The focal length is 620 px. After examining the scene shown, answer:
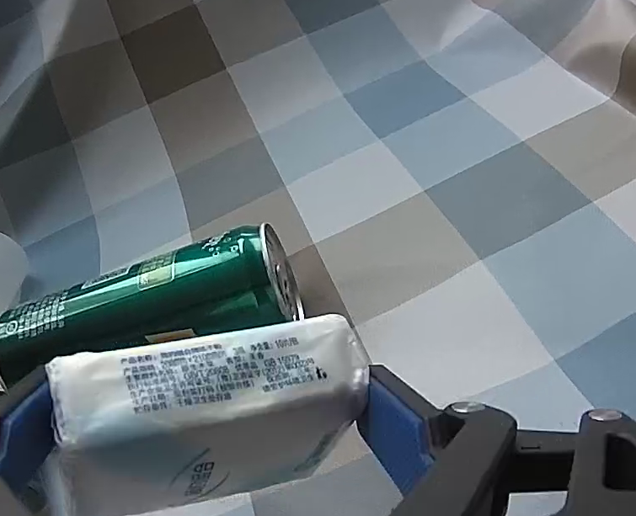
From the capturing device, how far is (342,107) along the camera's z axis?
0.401 m

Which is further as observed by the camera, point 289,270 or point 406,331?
point 289,270

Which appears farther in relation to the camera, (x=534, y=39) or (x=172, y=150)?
(x=172, y=150)

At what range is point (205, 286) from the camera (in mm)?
246

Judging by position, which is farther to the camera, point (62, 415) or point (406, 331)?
point (406, 331)

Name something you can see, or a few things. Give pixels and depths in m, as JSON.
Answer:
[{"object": "checked tabletop", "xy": [494, 191], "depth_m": 0.298}, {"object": "white tissue pack", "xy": [199, 422], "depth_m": 0.110}, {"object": "green can", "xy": [152, 305], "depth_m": 0.248}]

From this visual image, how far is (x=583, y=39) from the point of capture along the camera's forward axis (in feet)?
1.113

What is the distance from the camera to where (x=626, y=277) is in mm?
234

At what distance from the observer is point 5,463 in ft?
0.293

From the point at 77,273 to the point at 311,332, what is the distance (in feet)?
0.930

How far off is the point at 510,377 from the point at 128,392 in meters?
0.156

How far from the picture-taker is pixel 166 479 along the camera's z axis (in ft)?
0.381

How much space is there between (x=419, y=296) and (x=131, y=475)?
0.176 metres

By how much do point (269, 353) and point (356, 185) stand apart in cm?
22.7

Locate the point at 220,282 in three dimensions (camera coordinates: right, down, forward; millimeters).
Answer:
(-38, 10, 245)

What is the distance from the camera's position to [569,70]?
343mm

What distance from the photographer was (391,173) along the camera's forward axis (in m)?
0.336

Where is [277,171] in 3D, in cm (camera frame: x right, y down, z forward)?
(-2.4, -5.2, 37.5)
